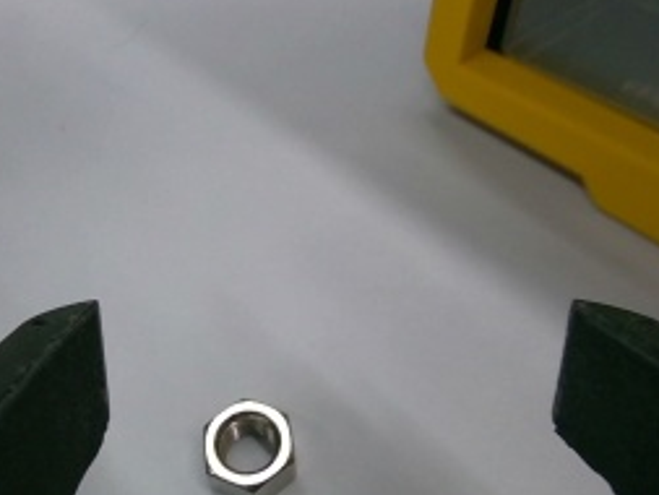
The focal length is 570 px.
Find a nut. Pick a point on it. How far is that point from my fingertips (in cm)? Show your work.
Where the fingertips would meet: pixel (327, 327), depth ≈ 11.2 cm
Nut: pixel (248, 418), depth ≈ 13.5 cm
Forward = object depth - fingertip depth = 13.5 - 11.2 = 2.3 cm
Right of the fingertips ≈ -1.7 cm
Down from the fingertips ≈ 2.3 cm
Total distance = √(forward² + right² + down²) = √(2.3² + (-1.7)² + 2.3²) = 3.7 cm
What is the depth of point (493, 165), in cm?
19.8
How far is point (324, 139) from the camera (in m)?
0.211
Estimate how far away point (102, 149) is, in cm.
21.2
